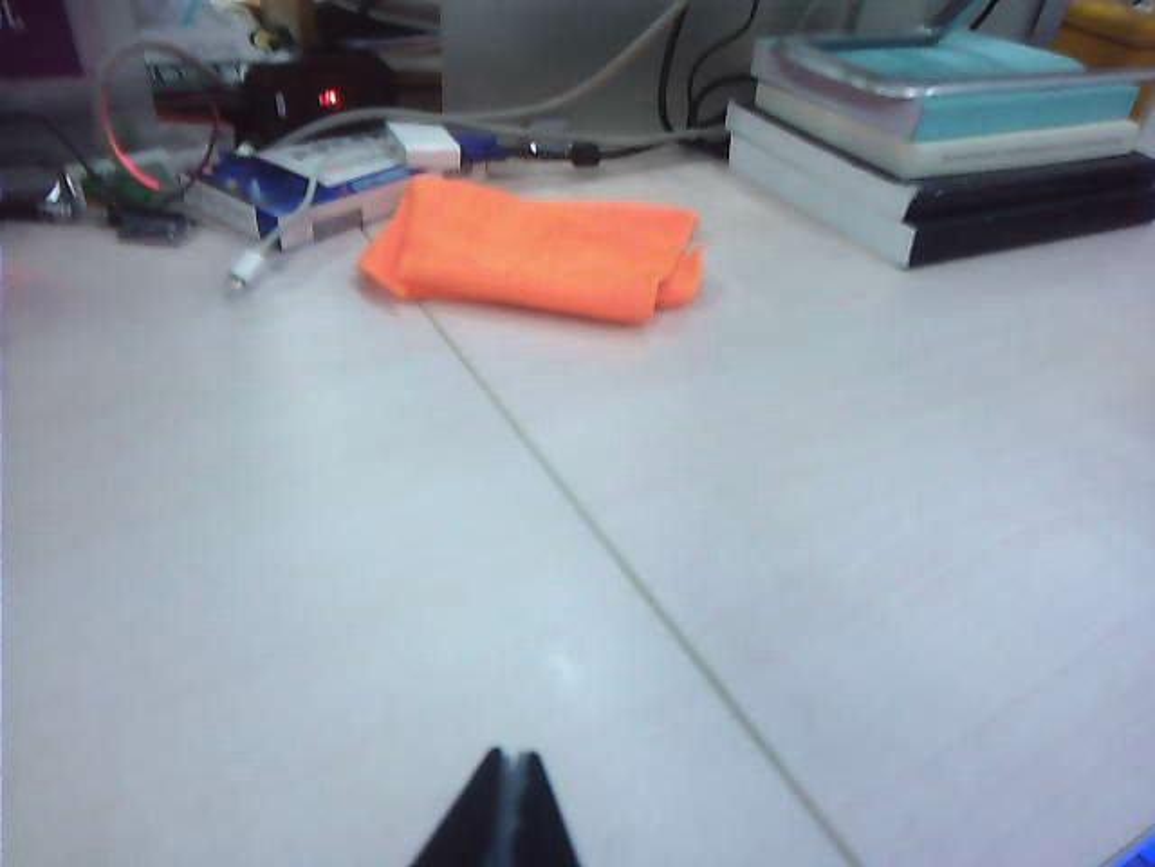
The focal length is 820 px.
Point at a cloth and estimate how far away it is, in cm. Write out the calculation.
Location: (462, 239)
Endpoints: (379, 233), (700, 268)
Span in pixels = √((700 − 379)² + (268 − 233)²) = 323 px
Actual span ≈ 19.7 cm
Distance from the camera = focal length × actual span / span in pixels = 820 × 19.7 / 323 = 50.0 cm
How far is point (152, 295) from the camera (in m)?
0.448
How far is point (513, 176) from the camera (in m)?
0.642
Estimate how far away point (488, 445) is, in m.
0.370
